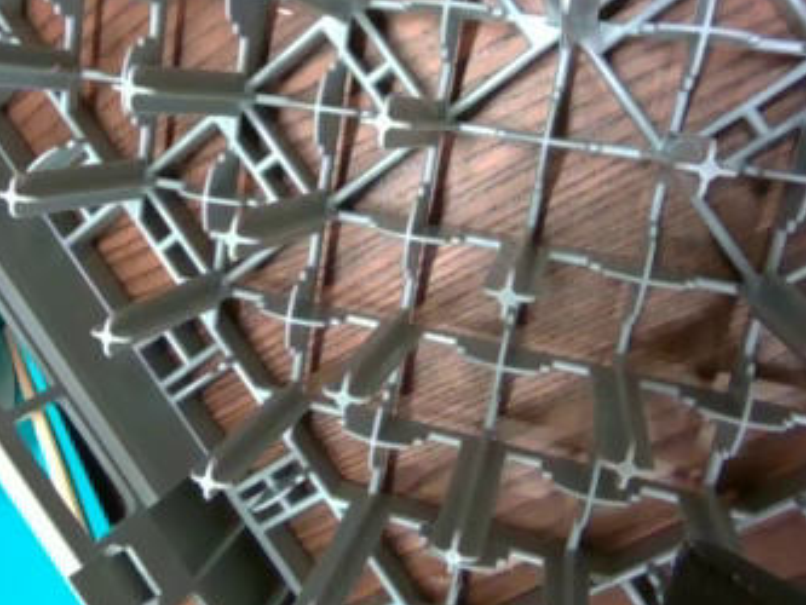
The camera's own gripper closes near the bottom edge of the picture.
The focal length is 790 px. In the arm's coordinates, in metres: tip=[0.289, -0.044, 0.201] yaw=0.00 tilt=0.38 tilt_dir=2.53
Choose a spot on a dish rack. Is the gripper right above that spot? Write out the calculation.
Dish rack: pixel (499, 223)
Where the gripper would land: (472, 274)
Gap right in the image ≈ 0.009 m
Gap up in the image ≈ 0.018 m
Image right, in the arm's axes = (cos(yaw), sin(yaw)) = (cos(0.00), sin(0.00)) = (1.000, 0.000)
Image up, in the arm's axes = (-sin(yaw), cos(yaw)) = (0.000, 1.000)
Move = gap right * image right + gap up * image up = 0.009 * (1.000, 0.000) + 0.018 * (0.000, 1.000) = (0.009, 0.018) m
Goal = tip + move = (0.289, -0.044) + (0.009, 0.018) = (0.298, -0.026) m
Distance to move = sqrt(0.009^2 + 0.018^2) = 0.02012 m
Lined up (within 0.02 m)? 0.02012 >= 0.02, so no
